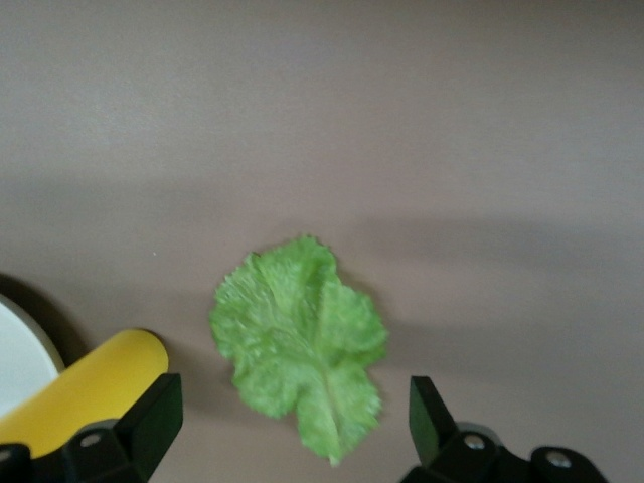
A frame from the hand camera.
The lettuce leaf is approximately 6.4 in in width.
